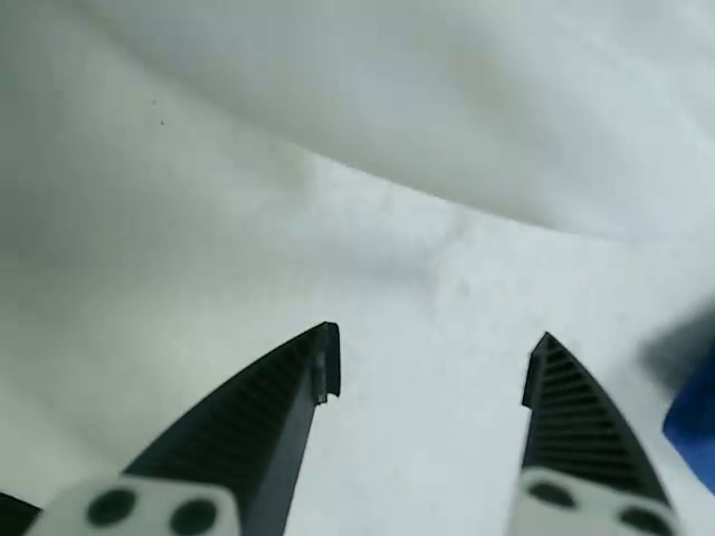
Say whether the spot at (83, 115) is located less than 72 mm from the camera that shot this.
no
I'd like the distance from the camera to the spot at (409, 121). A rough figure will do. Tell me briefly.
Somewhere near 125 mm.
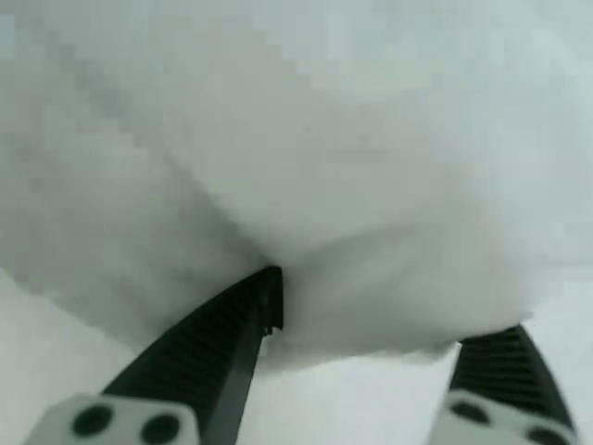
Say whether the spot at (64, 183) is located less than 70 mm from the camera that shot this.
no
I'd like the distance from the camera to the spot at (59, 144). A rough figure will do. Tell me briefly.
Somewhere near 122 mm.
